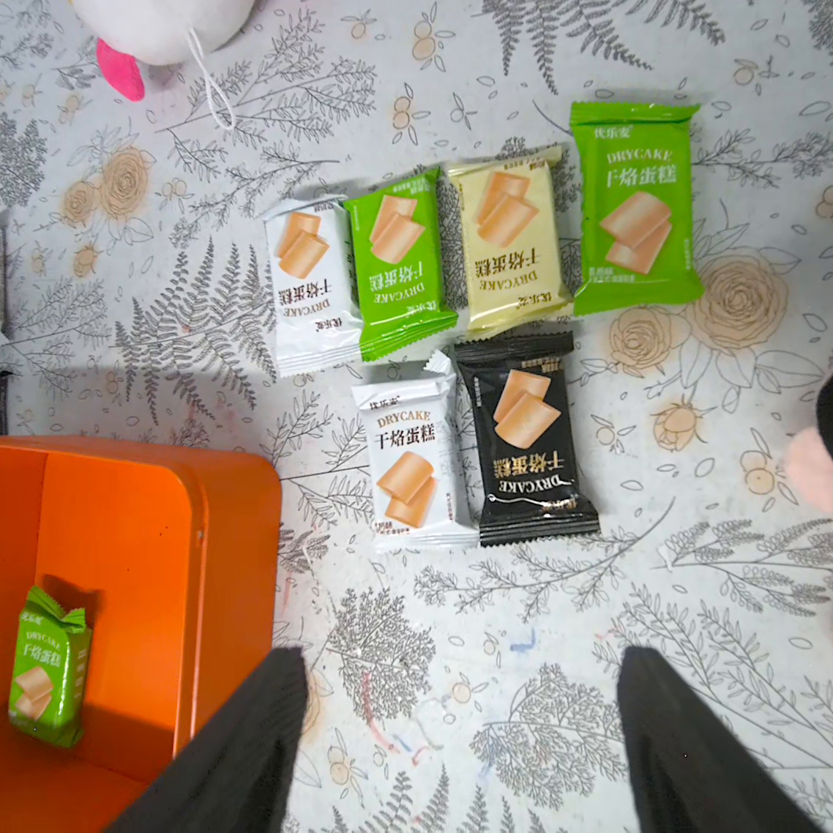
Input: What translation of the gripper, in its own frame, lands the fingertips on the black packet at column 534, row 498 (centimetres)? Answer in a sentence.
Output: Move the gripper 3.1 centimetres to the right, 4.7 centimetres down and 11.2 centimetres forward.
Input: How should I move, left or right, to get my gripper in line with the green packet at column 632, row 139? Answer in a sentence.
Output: The lateral correction needed for the green packet at column 632, row 139 is to the right.
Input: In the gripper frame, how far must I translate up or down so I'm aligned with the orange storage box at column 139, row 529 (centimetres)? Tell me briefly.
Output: Shift 11.4 centimetres down.
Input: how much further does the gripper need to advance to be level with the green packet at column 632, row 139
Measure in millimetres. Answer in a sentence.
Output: The axial distance from the jaws to the green packet at column 632, row 139 is 170 millimetres.
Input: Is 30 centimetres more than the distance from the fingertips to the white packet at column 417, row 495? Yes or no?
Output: Yes.
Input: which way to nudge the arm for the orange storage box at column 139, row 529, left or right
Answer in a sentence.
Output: Measured against the claw, the orange storage box at column 139, row 529 lies left.
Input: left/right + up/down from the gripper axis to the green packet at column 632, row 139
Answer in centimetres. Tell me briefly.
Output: Move 7.0 centimetres to the right and 8.5 centimetres up.
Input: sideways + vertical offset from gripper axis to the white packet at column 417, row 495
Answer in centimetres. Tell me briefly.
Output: It's 2.2 centimetres to the left and 5.6 centimetres down.
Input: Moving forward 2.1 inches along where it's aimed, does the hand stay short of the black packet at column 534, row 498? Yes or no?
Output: Yes.
